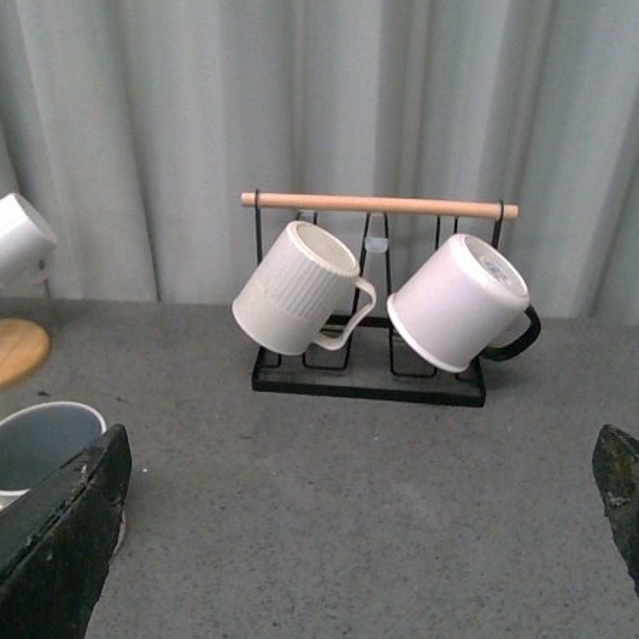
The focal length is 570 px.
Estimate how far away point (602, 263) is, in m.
0.669
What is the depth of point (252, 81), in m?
0.563
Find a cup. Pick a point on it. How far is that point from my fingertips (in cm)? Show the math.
Where the fingertips would meet: pixel (349, 440), depth ≈ 10.0 cm
Cup: pixel (306, 274), depth ≈ 46.8 cm
Forward = object depth - fingertip depth = 46.8 - 10.0 = 36.8 cm
Right of the fingertips ≈ -0.7 cm
Down from the fingertips ≈ -5.5 cm
Total distance = sqrt(forward^2 + right^2 + down^2) = sqrt(36.8^2 + (-0.7)^2 + (-5.5)^2) = 37.2 cm
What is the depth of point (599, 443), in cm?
9.9
